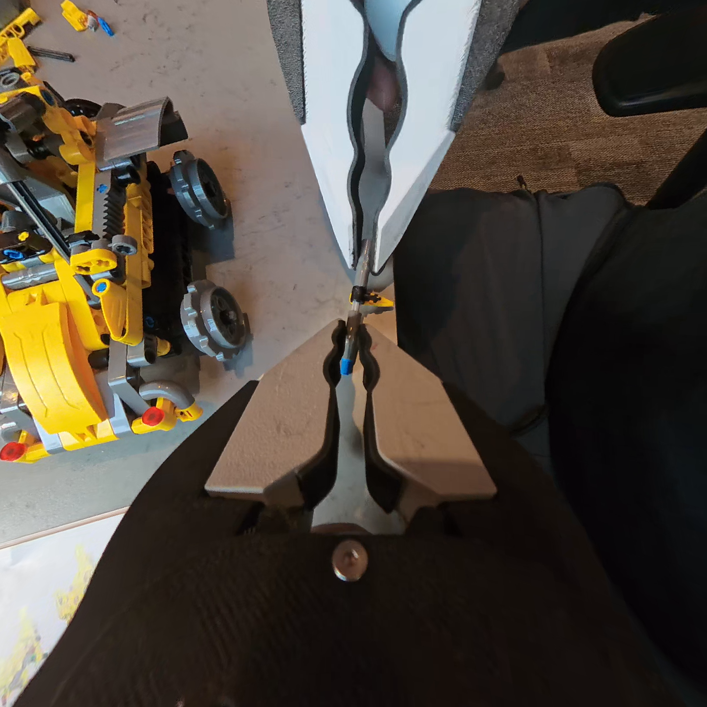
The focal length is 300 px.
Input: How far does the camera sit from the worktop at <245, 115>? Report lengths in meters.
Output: Roughly 0.207 m.
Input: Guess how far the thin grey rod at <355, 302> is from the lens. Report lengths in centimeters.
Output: Depth: 14.9 cm.
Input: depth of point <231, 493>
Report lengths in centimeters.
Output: Approximately 6.4 cm.
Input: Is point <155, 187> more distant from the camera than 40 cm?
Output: no
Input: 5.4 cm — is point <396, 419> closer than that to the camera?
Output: no
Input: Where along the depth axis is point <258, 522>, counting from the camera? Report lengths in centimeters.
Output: 6.0 cm from the camera.
